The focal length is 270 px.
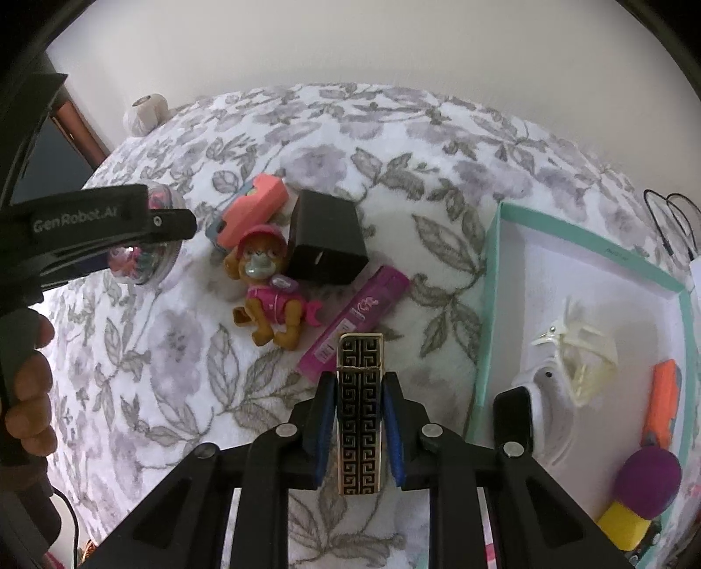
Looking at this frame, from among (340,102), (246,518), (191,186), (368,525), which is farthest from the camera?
(340,102)

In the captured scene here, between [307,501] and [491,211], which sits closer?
[307,501]

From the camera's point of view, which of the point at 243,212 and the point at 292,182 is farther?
the point at 292,182

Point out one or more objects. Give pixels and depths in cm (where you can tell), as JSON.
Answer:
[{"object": "magenta tube", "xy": [359, 315], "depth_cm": 14.9}, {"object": "teal-rimmed tray", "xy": [490, 280]}, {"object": "hair clip", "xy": [583, 350], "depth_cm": 9.5}, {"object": "purple toy microphone", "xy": [649, 482]}, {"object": "black box", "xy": [327, 236], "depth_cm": 14.4}, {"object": "white watch", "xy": [546, 407]}]

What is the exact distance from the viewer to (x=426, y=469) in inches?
2.63

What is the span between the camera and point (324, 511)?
4.71 inches

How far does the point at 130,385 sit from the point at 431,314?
238 mm

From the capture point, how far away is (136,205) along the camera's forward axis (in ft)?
0.236

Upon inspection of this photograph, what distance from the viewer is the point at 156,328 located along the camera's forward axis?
174mm

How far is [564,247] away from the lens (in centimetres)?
15.1

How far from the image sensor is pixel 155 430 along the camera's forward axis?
0.143 m

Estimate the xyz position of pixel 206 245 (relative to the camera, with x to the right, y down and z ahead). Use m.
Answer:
(-0.125, -0.053, 0.198)

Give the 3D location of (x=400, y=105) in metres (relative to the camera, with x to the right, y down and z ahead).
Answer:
(0.053, -0.241, 0.251)

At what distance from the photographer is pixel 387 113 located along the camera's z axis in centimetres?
24.5

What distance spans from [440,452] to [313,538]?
0.113m

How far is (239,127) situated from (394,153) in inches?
8.92

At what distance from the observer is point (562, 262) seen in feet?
0.506

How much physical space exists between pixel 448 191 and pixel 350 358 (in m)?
0.155
